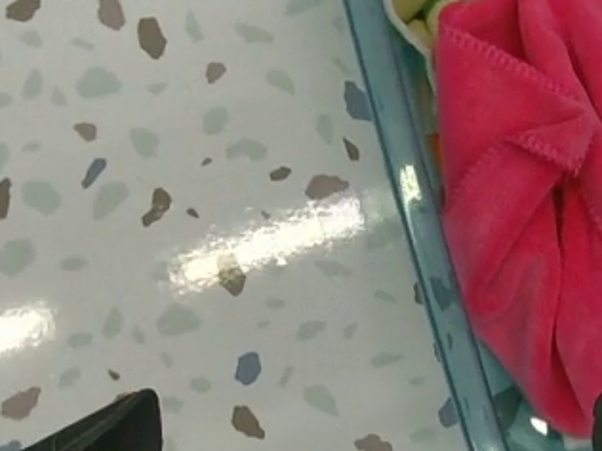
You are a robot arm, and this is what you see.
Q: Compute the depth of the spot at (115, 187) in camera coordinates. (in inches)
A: 14.6
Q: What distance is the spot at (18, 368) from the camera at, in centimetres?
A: 36.1
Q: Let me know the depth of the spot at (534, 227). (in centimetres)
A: 30.1
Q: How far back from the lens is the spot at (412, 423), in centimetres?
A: 35.0
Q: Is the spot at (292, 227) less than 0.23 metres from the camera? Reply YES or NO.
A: NO.
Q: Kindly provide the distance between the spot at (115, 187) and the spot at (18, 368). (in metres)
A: 0.097
